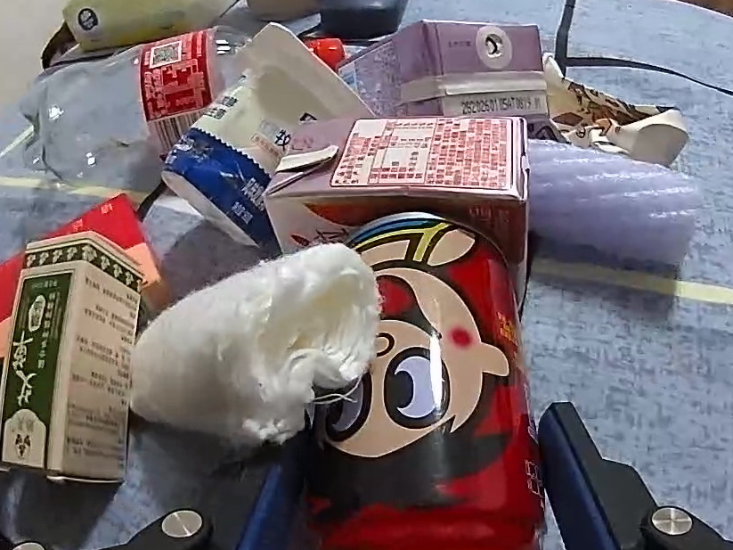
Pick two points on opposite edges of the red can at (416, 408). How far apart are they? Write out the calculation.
True size ≈ 4.2 cm
Opposite edges: (318, 417), (527, 398)
Size in pixels = √((527 - 318)² + (417 - 398)²) = 210 px
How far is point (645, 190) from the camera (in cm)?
16.3
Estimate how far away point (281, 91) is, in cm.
17.1
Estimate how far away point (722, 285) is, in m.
0.17
